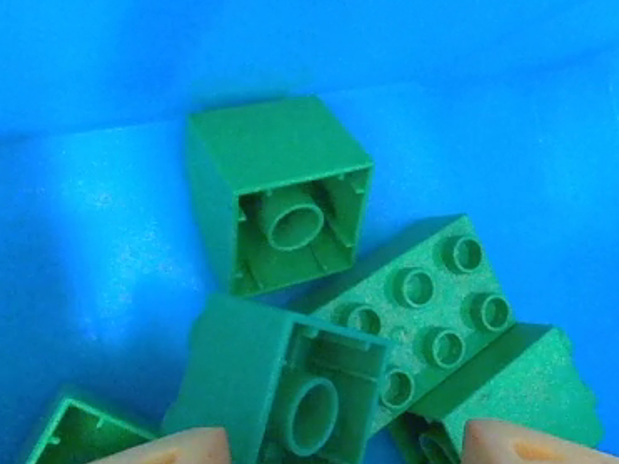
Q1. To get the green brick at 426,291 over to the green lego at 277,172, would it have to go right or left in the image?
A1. Left.

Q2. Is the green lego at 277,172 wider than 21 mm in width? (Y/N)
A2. Y.

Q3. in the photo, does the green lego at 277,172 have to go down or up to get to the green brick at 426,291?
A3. Down.

